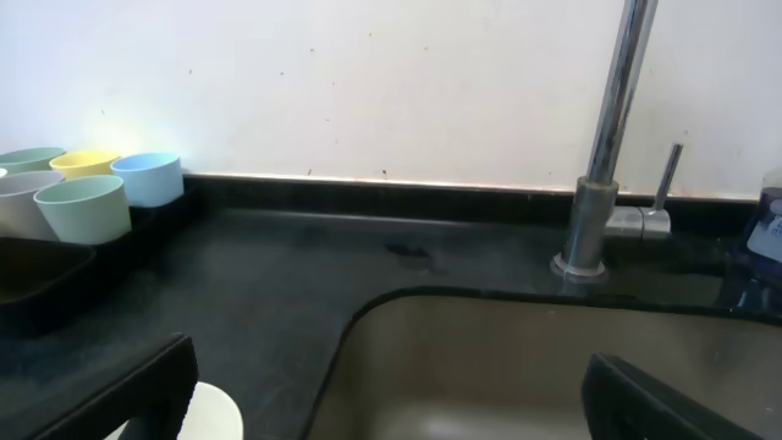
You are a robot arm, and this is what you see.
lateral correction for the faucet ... right
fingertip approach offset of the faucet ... 27.5 cm
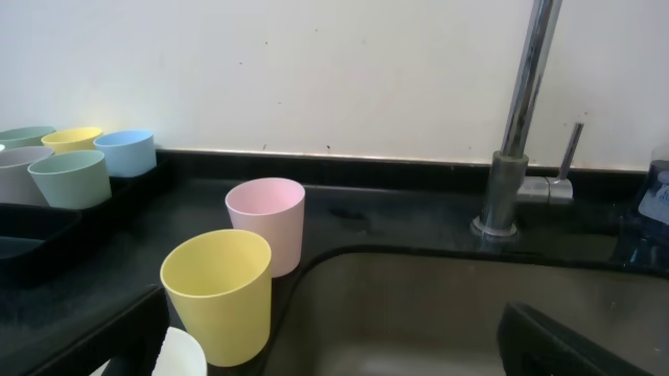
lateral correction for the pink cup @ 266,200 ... left
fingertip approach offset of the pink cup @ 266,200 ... 24.6 cm
